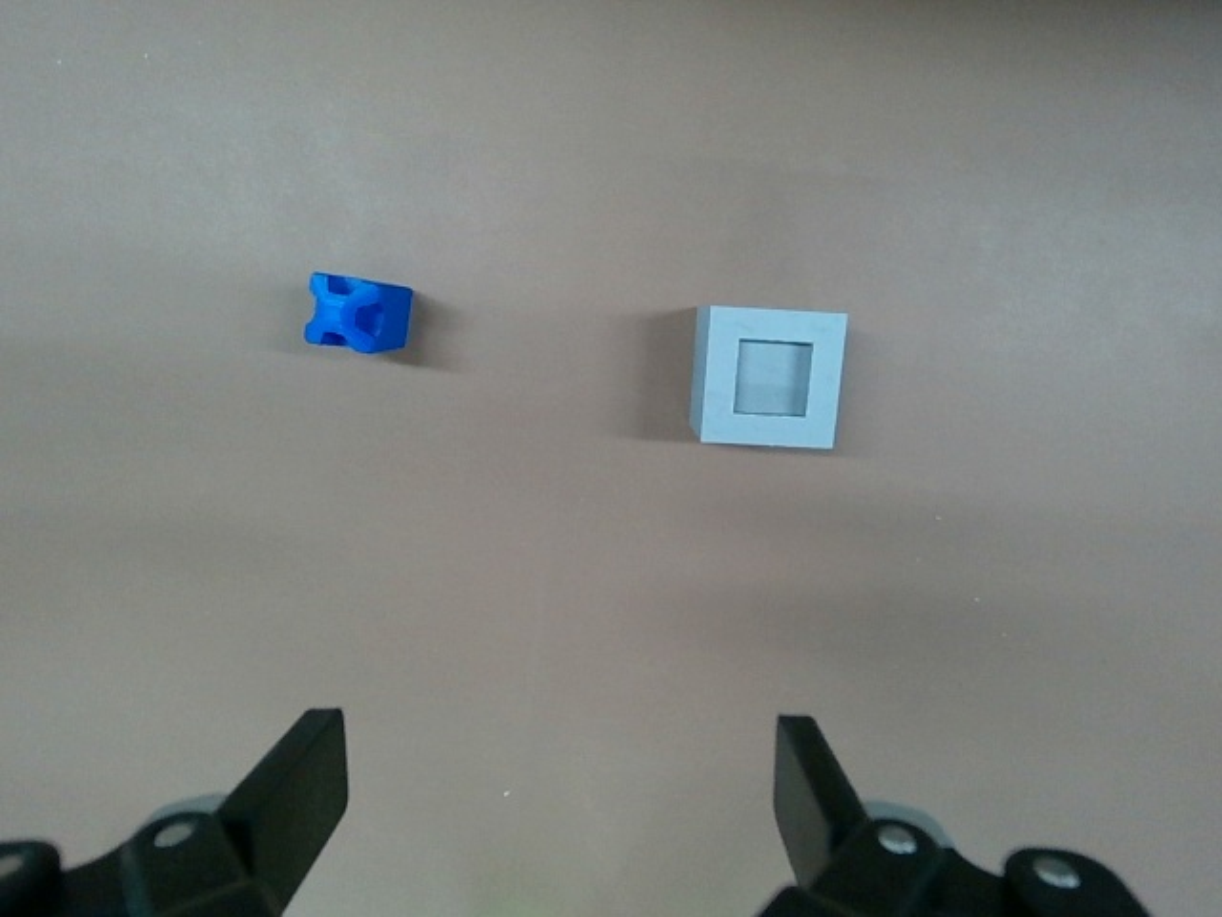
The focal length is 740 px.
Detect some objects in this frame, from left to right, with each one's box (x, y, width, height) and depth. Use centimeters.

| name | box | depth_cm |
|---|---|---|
| blue plastic block | [304, 273, 108, 80] | 48.3 |
| blue plastic block | [689, 306, 159, 143] | 49.3 |

